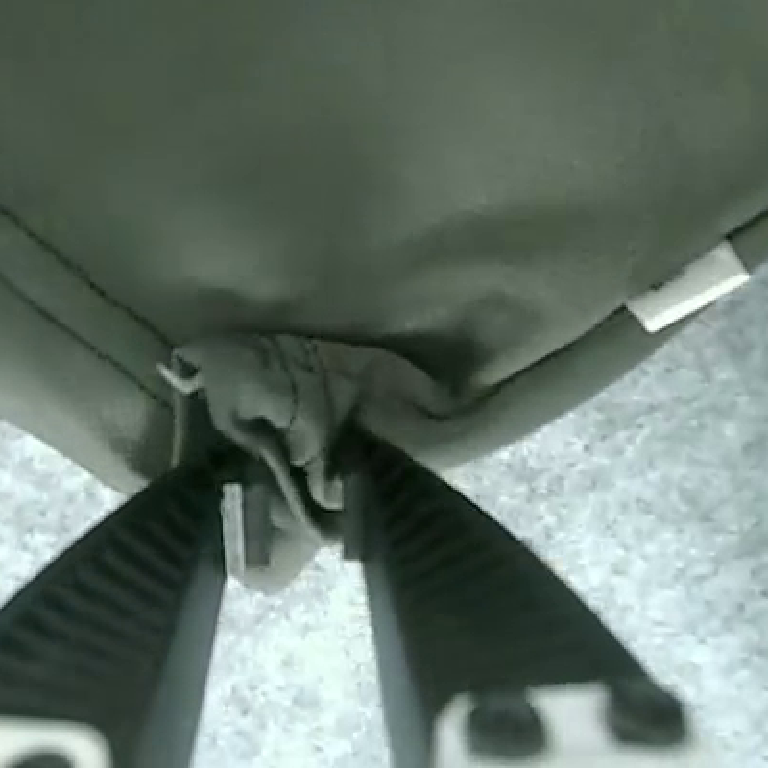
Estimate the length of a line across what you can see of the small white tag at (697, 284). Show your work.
Real size ≈ 1.8 cm
Endpoints: (637, 322), (739, 259)
Apparent size = √((739 − 637)² + (322 − 259)²) = 120 px
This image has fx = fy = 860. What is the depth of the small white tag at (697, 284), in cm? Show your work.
Distance from the camera = focal length × real size ÷ apparent size = 860 × 1.8 ÷ 120 = 12.9 cm
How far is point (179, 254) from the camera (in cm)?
12.2
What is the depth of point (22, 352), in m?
0.119
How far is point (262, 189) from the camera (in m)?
0.119
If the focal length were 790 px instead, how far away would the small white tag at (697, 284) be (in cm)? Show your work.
Distance from the camera = focal length × real size ÷ apparent size = 790 × 1.8 ÷ 120 = 11.8 cm
